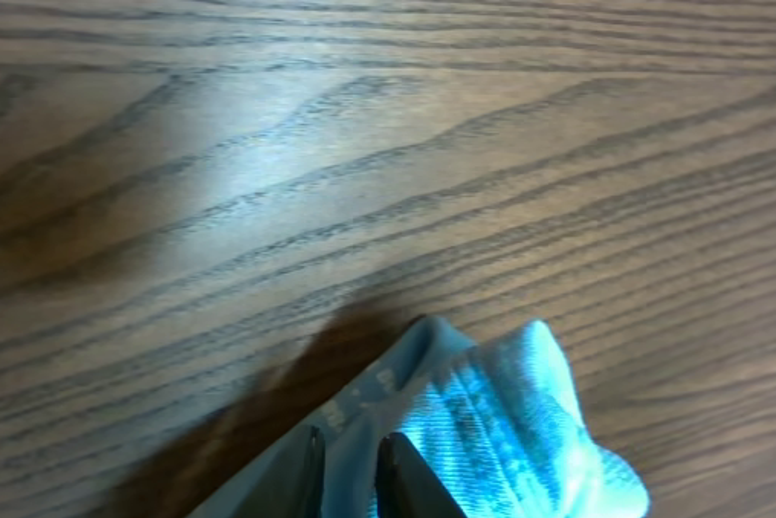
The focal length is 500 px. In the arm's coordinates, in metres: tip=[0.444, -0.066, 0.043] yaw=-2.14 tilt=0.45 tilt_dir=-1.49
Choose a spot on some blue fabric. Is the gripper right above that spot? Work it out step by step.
Blue fabric: at (480, 399)
Where the gripper would land: (287, 361)
Gap right in the picture ≈ 0.028 m
Gap up in the picture ≈ 0.007 m, ignoring height (the point only appears below the landing spot because of the viewpoint)
Picture right, in the arm's axes = (cos(yaw), sin(yaw)) = (cos(-2.14), sin(-2.14)) = (-0.539, -0.842)
Picture up, in the arm's axes = (-sin(yaw), cos(yaw)) = (0.842, -0.539)
Move = gap right × picture right + gap up × picture up = 0.028 × (-0.539, -0.842) + 0.007 × (0.842, -0.539) = (-0.009, -0.027) m
Target = tip + move = (0.444, -0.066) + (-0.009, -0.027) = (0.435, -0.093) m
Length of the move = √((-0.009)² + (-0.027)²) = 0.028 m
Lined up (within 0.02 m)? 0.028 ≥ 0.02, so no
